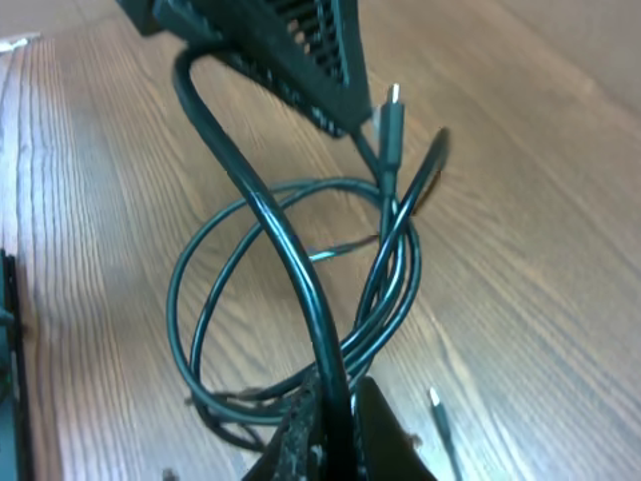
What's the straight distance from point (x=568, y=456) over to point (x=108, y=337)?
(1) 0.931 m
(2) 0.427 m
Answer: 2
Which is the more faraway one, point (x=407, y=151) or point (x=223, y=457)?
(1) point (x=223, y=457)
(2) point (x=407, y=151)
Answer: 2
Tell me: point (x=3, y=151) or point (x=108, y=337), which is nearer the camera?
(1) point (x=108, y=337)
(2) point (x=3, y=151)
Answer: 1
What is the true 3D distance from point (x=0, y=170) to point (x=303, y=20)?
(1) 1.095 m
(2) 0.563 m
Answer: 2
